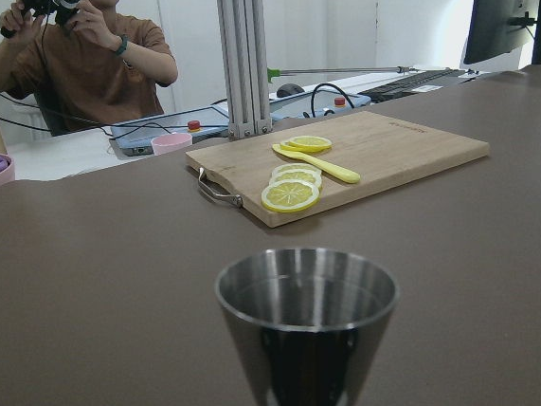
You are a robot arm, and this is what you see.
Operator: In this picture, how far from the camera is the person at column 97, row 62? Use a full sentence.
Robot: Relative to the camera, the person at column 97, row 62 sits at a depth of 1.468 metres.
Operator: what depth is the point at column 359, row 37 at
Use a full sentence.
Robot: From the lens, the point at column 359, row 37 is about 2.498 metres away.
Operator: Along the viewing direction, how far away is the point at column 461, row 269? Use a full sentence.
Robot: Along the camera's viewing axis, the point at column 461, row 269 is 0.353 metres out.
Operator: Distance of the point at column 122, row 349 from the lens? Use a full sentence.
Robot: The point at column 122, row 349 is at a depth of 0.297 metres.
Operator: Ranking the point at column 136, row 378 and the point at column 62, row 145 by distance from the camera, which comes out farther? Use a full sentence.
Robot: Of the pair the point at column 136, row 378 and the point at column 62, row 145, the one farther out is the point at column 62, row 145.
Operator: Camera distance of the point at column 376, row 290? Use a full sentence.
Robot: The camera is separated from the point at column 376, row 290 by 0.129 metres.
